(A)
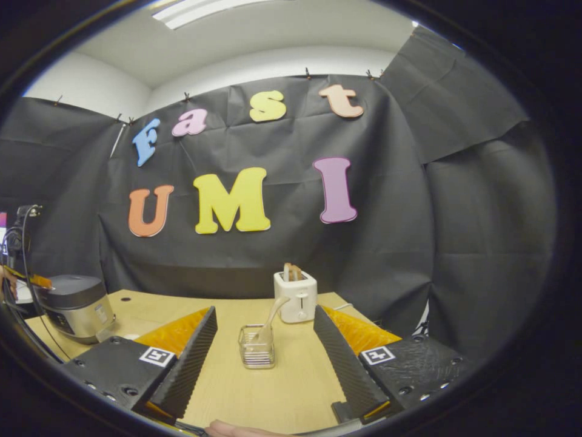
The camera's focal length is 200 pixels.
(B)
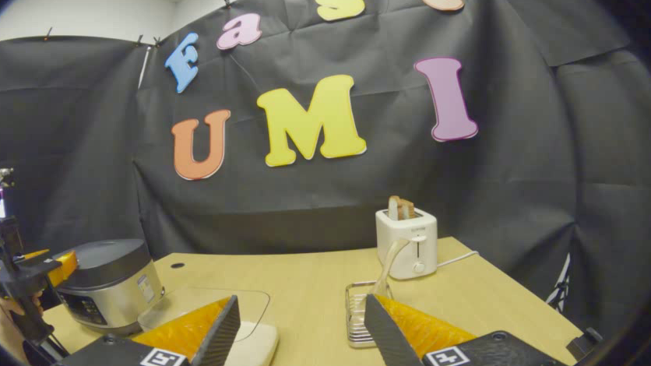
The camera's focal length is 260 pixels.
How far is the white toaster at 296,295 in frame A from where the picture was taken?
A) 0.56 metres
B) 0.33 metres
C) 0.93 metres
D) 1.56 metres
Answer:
A)
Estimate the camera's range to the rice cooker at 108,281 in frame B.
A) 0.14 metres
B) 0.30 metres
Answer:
B)
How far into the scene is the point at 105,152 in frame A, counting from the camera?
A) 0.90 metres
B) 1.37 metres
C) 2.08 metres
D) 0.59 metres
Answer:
A)
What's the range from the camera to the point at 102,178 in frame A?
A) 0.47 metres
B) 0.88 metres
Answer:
B)
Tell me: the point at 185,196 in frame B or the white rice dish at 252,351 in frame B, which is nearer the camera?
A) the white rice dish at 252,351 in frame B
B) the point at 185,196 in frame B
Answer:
A)
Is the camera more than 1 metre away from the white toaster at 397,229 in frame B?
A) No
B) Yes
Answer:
A)
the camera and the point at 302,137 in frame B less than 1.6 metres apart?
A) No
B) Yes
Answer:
B)
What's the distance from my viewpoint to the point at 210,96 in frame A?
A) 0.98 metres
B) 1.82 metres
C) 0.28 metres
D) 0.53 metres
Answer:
A)
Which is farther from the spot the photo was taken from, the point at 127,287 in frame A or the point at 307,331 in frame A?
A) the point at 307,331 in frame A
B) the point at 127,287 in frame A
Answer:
B)
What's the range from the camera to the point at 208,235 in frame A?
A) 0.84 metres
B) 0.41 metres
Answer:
A)
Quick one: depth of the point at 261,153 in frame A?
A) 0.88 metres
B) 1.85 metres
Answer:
A)
